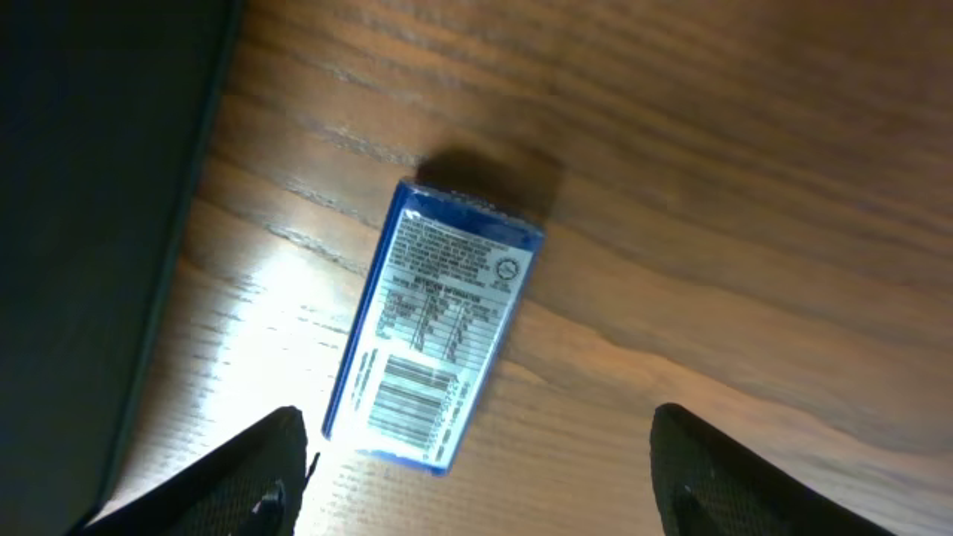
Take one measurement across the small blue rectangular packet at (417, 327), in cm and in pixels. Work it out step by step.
Actual size ≈ 3.8 cm
Edge pixels: (358, 308), (496, 353)
Size in pixels = √((496 - 358)² + (353 - 308)²) = 145 px
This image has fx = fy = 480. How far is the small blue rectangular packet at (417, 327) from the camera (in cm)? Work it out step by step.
Distance = focal length × actual size / size in pixels = 480 × 3.8 / 145 = 12.6 cm
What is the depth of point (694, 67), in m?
0.130
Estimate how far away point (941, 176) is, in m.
0.138
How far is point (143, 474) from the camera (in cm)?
16.2
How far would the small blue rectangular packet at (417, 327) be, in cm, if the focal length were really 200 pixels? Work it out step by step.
Distance = focal length × actual size / size in pixels = 200 × 3.8 / 145 = 5.2 cm
